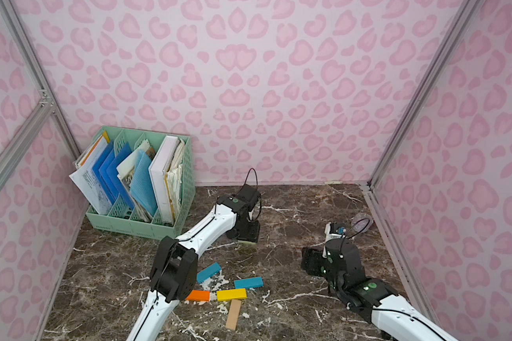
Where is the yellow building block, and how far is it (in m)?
(239, 293), 0.916 m
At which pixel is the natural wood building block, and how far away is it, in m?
(232, 321), 0.870 m
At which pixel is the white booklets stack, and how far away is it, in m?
(165, 165), 0.938 m
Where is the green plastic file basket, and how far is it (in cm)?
(137, 182), 92.5 cm
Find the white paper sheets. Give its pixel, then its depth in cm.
(82, 175), 93.8 cm
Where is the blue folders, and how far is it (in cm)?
(106, 168), 98.1 cm
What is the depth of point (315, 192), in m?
1.208
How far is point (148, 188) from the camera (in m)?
0.957
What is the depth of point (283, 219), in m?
1.121
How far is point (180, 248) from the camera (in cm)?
65.9
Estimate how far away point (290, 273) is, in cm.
97.6
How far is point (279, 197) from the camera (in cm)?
119.2
